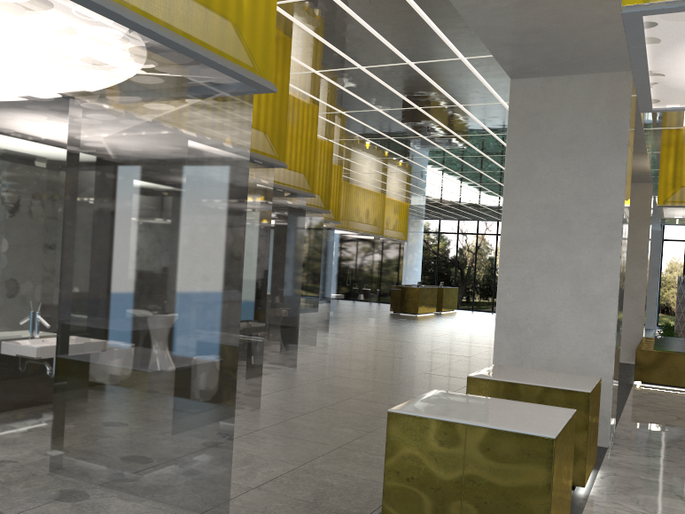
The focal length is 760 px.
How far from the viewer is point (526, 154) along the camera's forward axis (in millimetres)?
12334

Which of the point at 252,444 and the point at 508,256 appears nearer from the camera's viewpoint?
the point at 252,444

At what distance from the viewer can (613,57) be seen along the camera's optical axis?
440 inches

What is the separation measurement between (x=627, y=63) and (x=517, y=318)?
12.7 feet

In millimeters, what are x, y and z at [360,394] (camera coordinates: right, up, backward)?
(280, -2545, -14335)

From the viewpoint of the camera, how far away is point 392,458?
6605mm

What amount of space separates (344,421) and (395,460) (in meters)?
5.21

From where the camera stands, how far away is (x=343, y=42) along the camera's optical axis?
12.4 meters

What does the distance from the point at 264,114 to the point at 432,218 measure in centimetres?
4147

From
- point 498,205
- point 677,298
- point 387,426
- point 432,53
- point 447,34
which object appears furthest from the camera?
point 498,205

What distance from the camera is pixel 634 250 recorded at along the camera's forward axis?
24.9 metres

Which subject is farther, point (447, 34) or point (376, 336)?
point (376, 336)

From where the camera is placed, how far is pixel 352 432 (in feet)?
36.2

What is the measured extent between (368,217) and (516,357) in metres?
23.0

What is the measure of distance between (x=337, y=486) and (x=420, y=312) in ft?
113

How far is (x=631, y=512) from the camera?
337 inches

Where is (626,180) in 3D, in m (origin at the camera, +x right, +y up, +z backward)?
(3.97, 1.10, -12.04)

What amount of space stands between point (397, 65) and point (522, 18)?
14.3 ft

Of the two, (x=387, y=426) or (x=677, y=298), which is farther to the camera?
(x=677, y=298)

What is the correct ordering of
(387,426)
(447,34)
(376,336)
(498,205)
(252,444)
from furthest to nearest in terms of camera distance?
(498,205), (376,336), (447,34), (252,444), (387,426)

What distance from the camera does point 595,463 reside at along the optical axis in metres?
10.2

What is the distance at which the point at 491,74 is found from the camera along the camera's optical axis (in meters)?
14.3

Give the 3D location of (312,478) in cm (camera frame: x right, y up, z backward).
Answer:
(-35, -243, -837)
